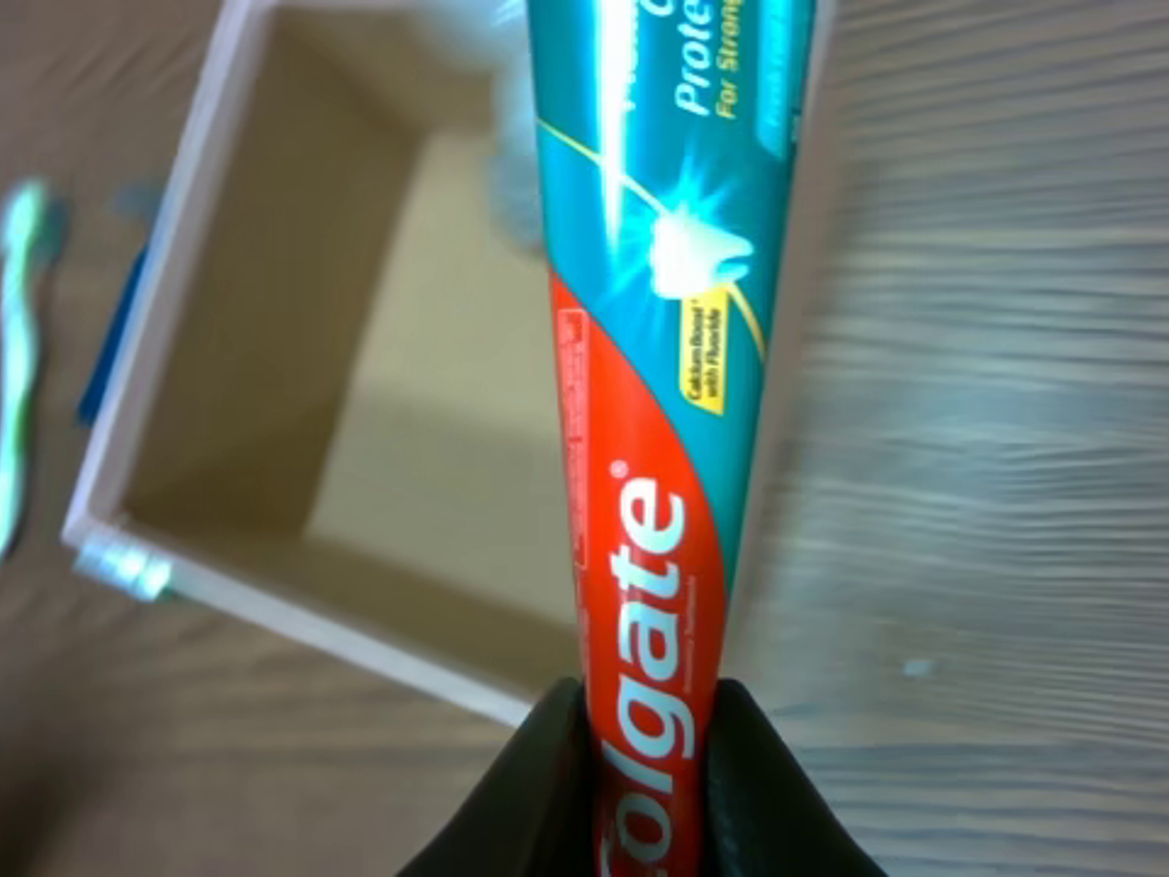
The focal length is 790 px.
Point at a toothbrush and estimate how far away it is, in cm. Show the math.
Position in the image: (25, 222)
Endpoints: (13, 543), (28, 180)
Apparent size = sqrt((28 - 13)**2 + (543 - 180)**2) = 363 px
Physical size ~ 18.1 cm
Depth = focal length * physical size / apparent size = 790 * 18.1 / 363 = 39.4 cm
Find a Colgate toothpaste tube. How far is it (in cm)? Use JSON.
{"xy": [670, 76], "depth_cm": 6.3}
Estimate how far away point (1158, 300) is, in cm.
25.1
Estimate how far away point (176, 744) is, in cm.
34.3
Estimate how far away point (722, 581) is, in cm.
7.5
